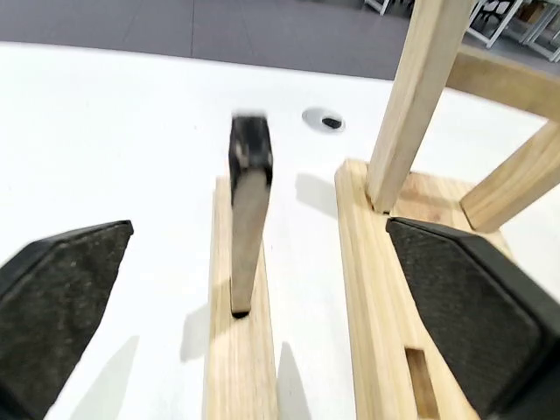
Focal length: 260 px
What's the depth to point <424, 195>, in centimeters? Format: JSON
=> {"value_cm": 25.4}
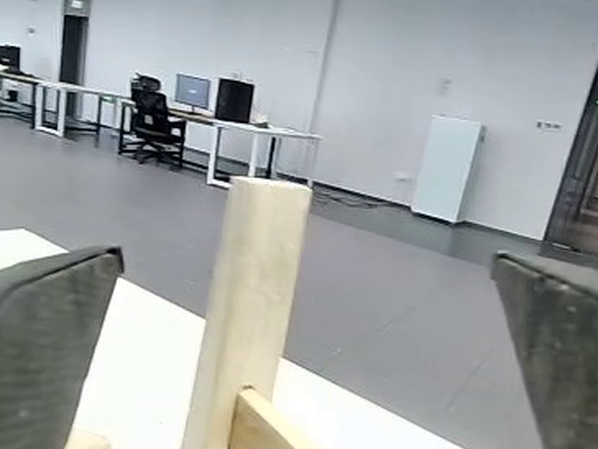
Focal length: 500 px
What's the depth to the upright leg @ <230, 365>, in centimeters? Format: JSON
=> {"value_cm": 20.6}
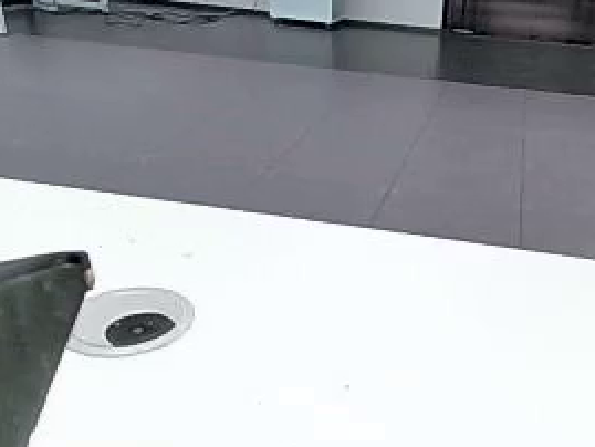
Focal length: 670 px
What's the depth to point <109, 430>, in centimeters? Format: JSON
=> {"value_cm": 26.8}
